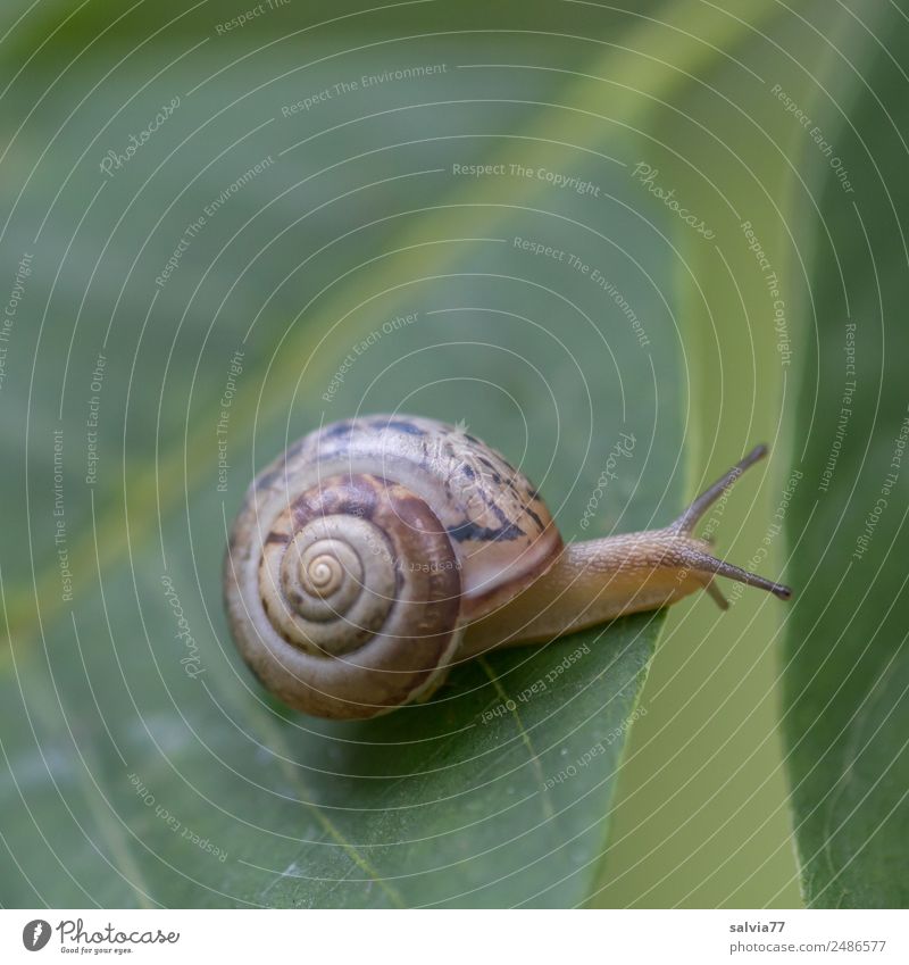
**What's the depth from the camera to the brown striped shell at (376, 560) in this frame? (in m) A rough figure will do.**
0.07 m

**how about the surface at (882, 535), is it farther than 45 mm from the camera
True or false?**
true

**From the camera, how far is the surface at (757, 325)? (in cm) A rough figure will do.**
8 cm

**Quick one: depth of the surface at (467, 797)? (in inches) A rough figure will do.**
3 in

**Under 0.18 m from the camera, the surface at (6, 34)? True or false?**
true

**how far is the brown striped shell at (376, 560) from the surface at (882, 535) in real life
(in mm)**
23 mm

